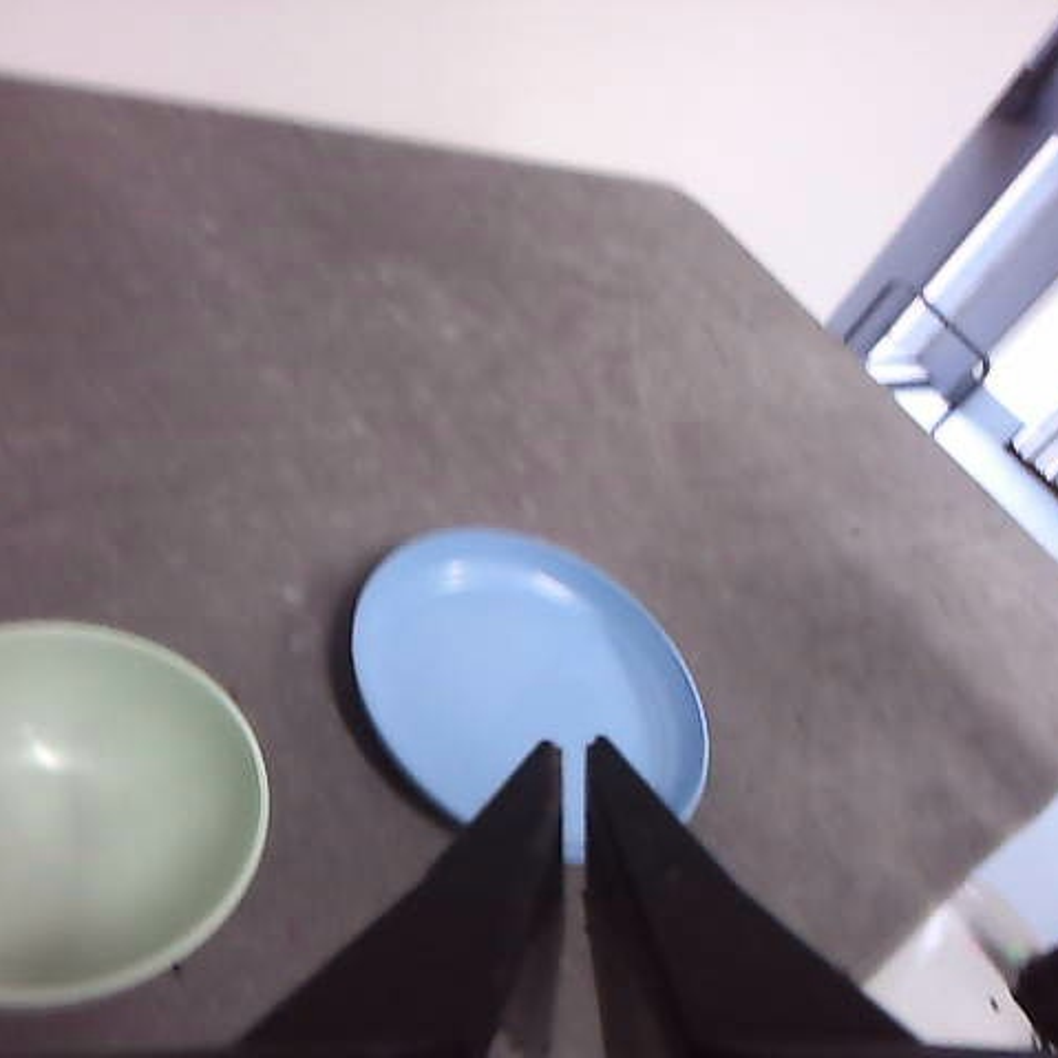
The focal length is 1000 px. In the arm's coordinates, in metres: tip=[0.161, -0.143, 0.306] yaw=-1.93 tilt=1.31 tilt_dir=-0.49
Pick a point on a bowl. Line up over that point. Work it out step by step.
Bowl: pixel (54, 805)
Going straight down, the gripper lands: below the image
Gap right in the image ≈ -0.087 m
Gap up in the image ≈ 0.158 m
Image right, in the arm's axes = (cos(yaw), sin(yaw)) = (cos(-1.93), sin(-1.93)) = (-0.352, -0.936)
Image up, in the arm's axes = (-sin(yaw), cos(yaw)) = (0.936, -0.352)
Move = gap right × image right + gap up × image up = -0.087 × (-0.352, -0.936) + 0.158 × (0.936, -0.352) = (0.179, 0.026) m
Target = tip + move = (0.161, -0.143) + (0.179, 0.026) = (0.340, -0.117) m
Distance to move = √(0.179² + 0.026²) = 0.181 m
Lined up before the move (within 0.02 m)? 0.181 ≥ 0.02, so no
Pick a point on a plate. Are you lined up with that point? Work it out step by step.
Plate: pixel (526, 672)
Going straight down, the gripper lands: below the image
Gap right in the image ≈ 0.099 m
Gap up in the image ≈ 0.301 m
Image right, in the arm's axes = (cos(yaw), sin(yaw)) = (cos(-1.93), sin(-1.93)) = (-0.352, -0.936)
Image up, in the arm's axes = (-sin(yaw), cos(yaw)) = (0.936, -0.352)
Move = gap right × image right + gap up × image up = 0.099 × (-0.352, -0.936) + 0.301 × (0.936, -0.352) = (0.247, -0.199) m
Target = tip + move = (0.161, -0.143) + (0.247, -0.199) = (0.408, -0.342) m
Distance to move = √(0.247² + (-0.199)²) = 0.317 m
Lined up (within 0.02 m)? 0.317 ≥ 0.02, so no
